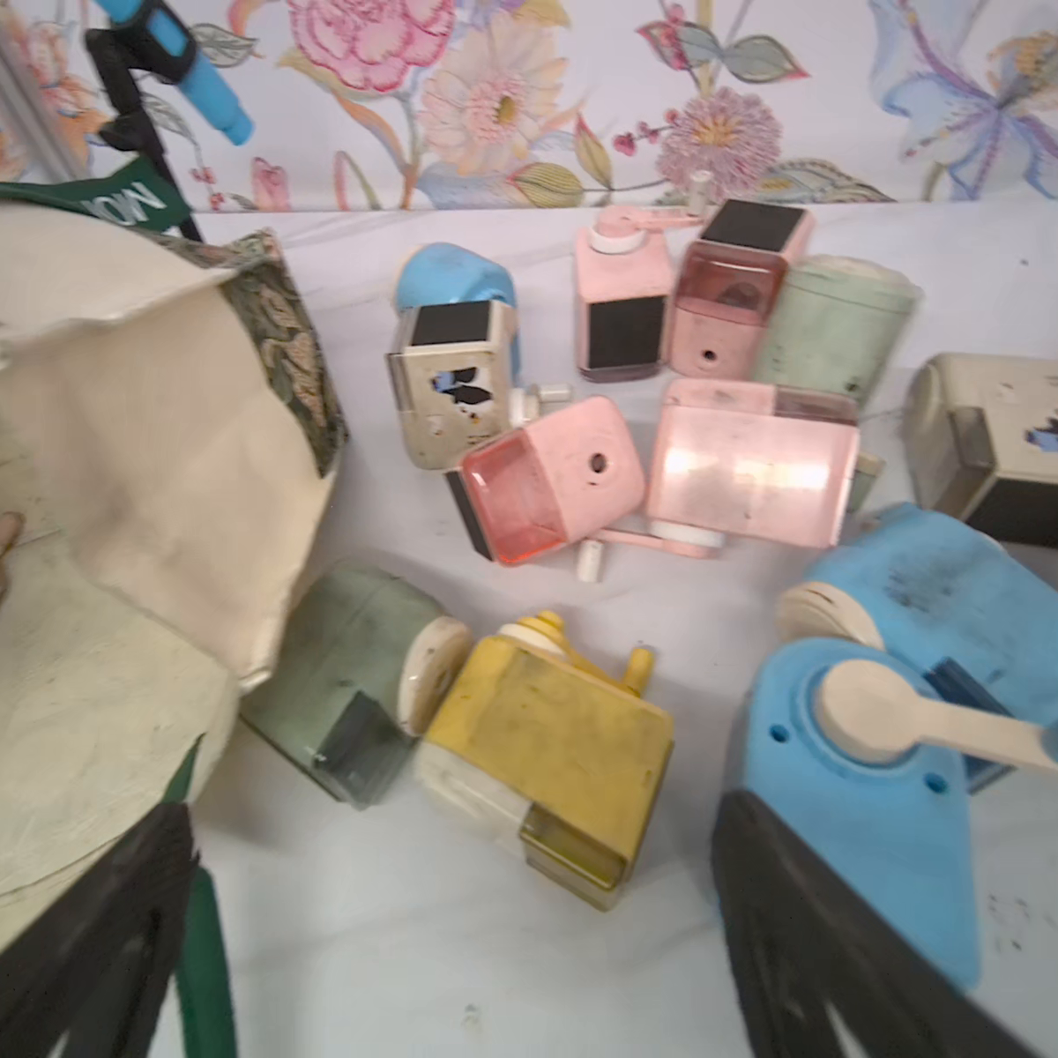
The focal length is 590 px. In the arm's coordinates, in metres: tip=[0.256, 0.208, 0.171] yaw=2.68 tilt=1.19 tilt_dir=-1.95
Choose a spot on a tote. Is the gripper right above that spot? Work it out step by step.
Tote: pixel (29, 302)
Where the gripper would land: (533, 964)
Error right in the image ≈ -0.120 m
Error up in the image ≈ 0.134 m
Image right, in the arm's axes = (cos(yaw), sin(yaw)) = (cos(2.68), sin(2.68)) = (-0.895, 0.445)
Image up, in the arm's axes = (-sin(yaw), cos(yaw)) = (-0.445, -0.895)
Move = error right × image right + error up × image up = -0.120 × (-0.895, 0.445) + 0.134 × (-0.445, -0.895) = (0.048, -0.173) m
Target = tip + move = (0.256, 0.208) + (0.048, -0.173) = (0.304, 0.035) m
Length of the move = √(0.048² + (-0.173)²) = 0.180 m
Lined up (within 0.02 m)? 0.180 ≥ 0.02, so no
